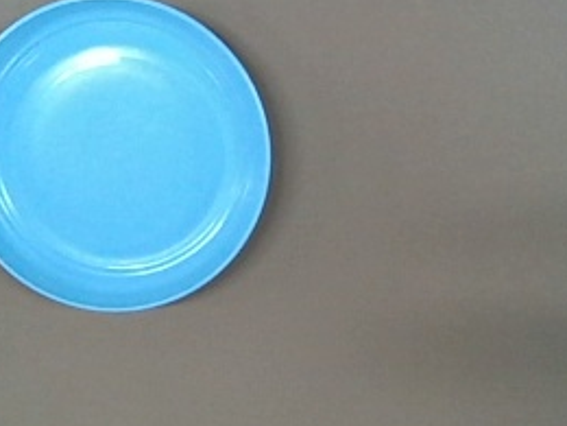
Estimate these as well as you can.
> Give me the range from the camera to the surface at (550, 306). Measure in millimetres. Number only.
560
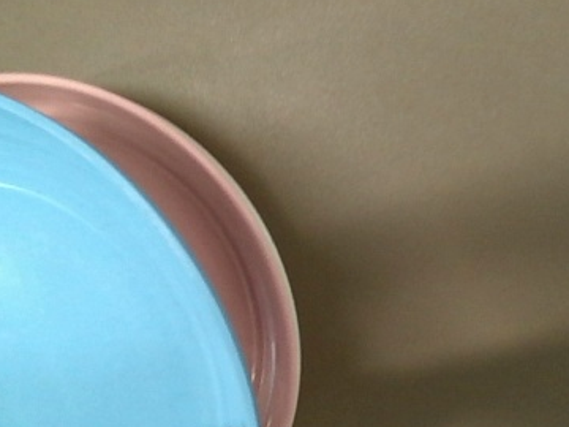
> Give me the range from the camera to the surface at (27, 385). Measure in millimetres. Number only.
188
